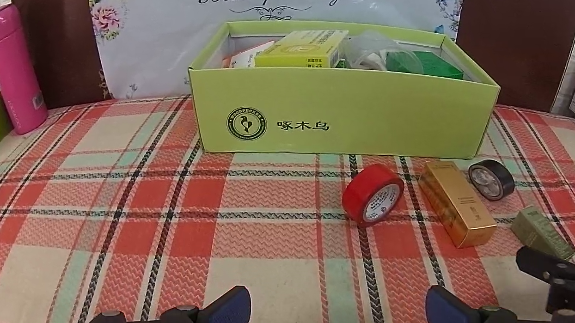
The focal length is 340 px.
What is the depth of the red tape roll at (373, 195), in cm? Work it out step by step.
Actual size: about 4.7 cm
Edge pixels: (352, 221), (390, 169)
Size in pixels = sqrt((390 - 352)^2 + (221 - 169)^2) = 64 px
Depth = focal length * actual size / size in pixels = 340 * 4.7 / 64 = 25.0 cm
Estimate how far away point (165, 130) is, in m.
0.338
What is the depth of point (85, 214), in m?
0.245
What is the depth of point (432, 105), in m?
0.292
